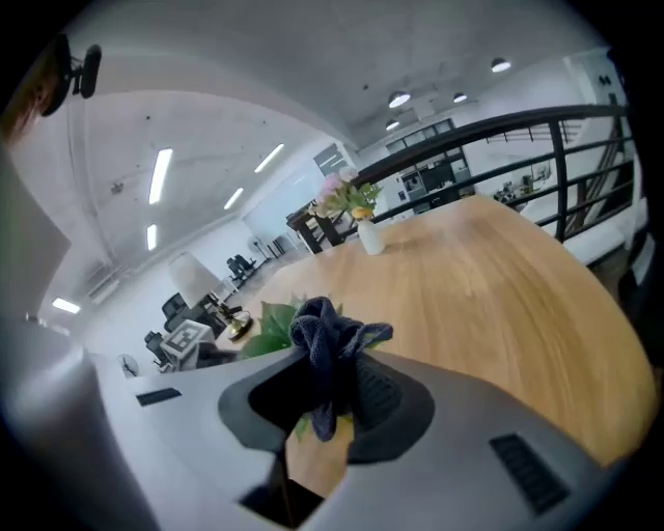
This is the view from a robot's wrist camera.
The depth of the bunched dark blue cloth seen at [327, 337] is 96 millimeters.
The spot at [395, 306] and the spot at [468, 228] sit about 309 millimeters from each other.
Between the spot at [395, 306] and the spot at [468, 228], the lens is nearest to the spot at [395, 306].
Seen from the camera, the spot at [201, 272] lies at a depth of 439 millimeters.
